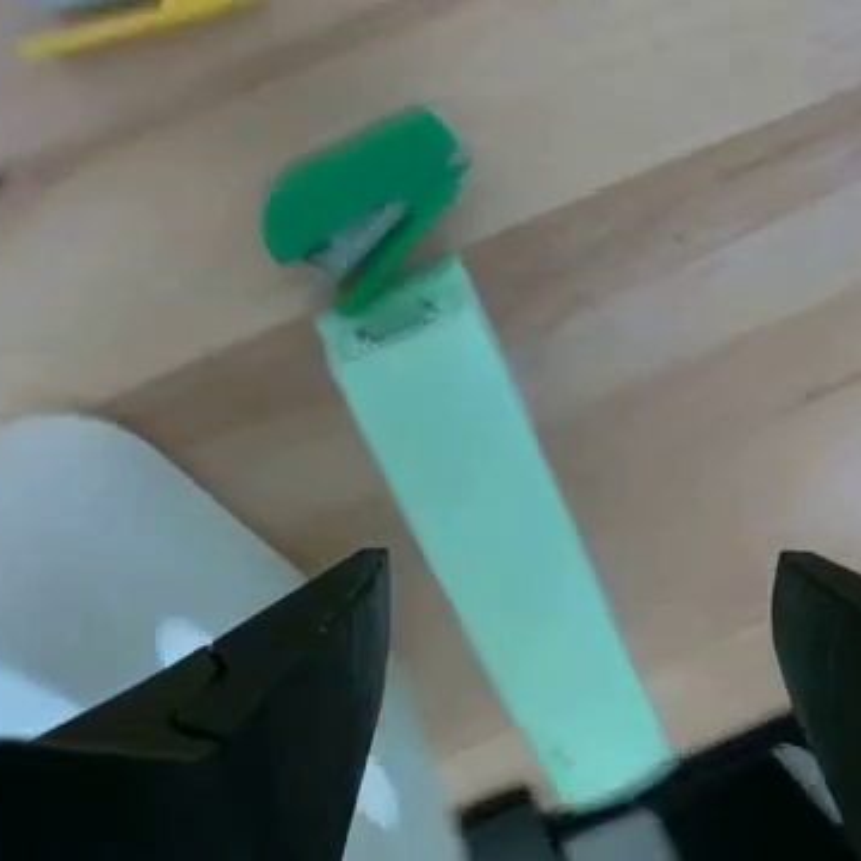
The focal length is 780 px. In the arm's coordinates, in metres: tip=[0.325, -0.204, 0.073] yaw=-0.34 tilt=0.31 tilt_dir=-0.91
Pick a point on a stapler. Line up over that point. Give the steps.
Stapler: at (481, 539)
Where the gripper would land: (507, 445)
Error right in the picture ≈ -0.007 m
Error up in the picture ≈ -0.017 m
Picture right, in the arm's axes = (cos(yaw), sin(yaw)) = (cos(-0.34), sin(-0.34)) = (0.943, -0.333)
Picture up, in the arm's axes = (-sin(yaw), cos(yaw)) = (0.333, 0.943)
Move = error right × picture right + error up × picture up = -0.007 × (0.943, -0.333) + (-0.017) × (0.333, 0.943) = (-0.012, -0.014) m
New position = tip + move = (0.325, -0.204) + (-0.012, -0.014) = (0.313, -0.218) m
Distance to move = √((-0.012)² + (-0.014)²) = 0.018 m
Lined up before the move (within 0.02 m)? 0.018 < 0.02, so yes
